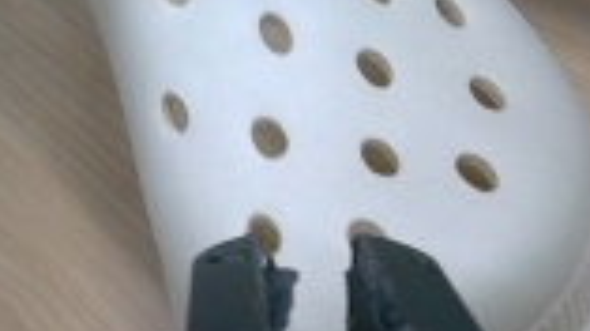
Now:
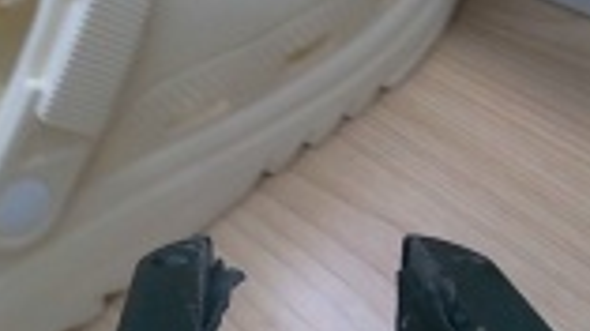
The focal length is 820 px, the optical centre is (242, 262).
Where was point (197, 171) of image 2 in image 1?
hidden
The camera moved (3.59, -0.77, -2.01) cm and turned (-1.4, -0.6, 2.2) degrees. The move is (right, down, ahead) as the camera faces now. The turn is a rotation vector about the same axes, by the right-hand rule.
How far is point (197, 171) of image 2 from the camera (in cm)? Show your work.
Same point in image 1: hidden, so can't triangulate
Estimated depth: about 22.4 cm
